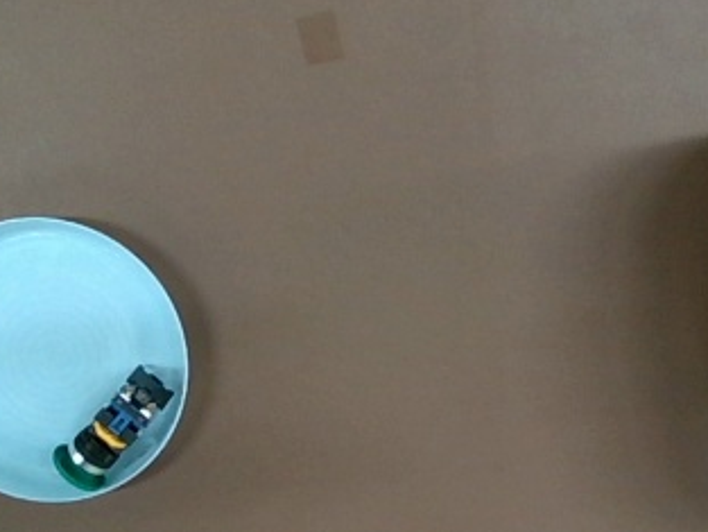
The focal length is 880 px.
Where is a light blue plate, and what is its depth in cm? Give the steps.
Location: (35, 315)
Opposite edges: (44, 218), (44, 501)
Size in pixels = 501 - 218 = 283 px
True size ≈ 18.4 cm
Depth = focal length × true size / size in pixels = 880 × 18.4 / 283 = 57.2 cm
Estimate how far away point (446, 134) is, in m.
0.542
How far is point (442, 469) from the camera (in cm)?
57.5
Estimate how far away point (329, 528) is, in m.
0.584
